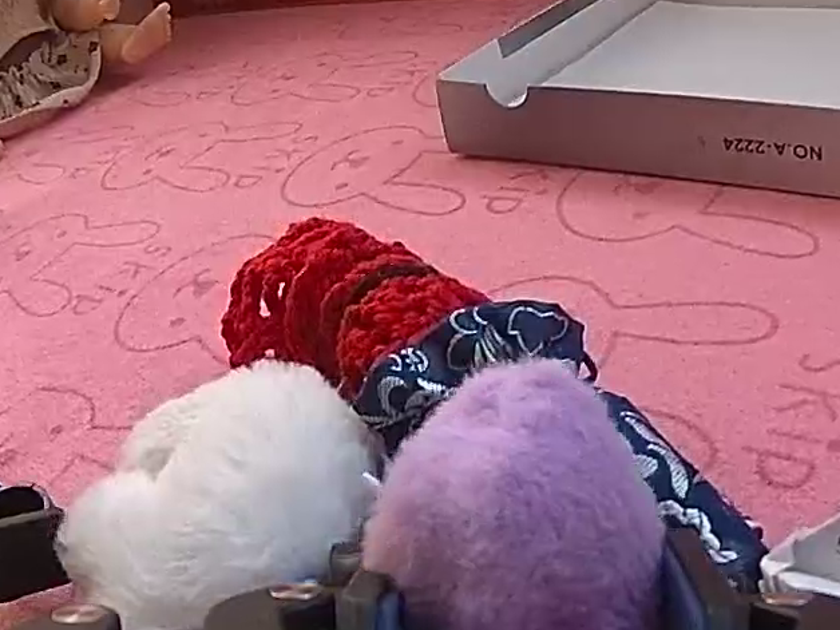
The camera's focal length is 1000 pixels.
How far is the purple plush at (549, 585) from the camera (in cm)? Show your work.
Physical size: about 3.0 cm
Opposite edges: (397, 585), (656, 585)
Size in the image = 656 - 397 = 259 px
Distance = focal length * physical size / size in the image = 1000 * 3.0 / 259 = 11.6 cm
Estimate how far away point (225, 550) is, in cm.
19.3
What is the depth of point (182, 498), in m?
0.199
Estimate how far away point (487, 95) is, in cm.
39.5
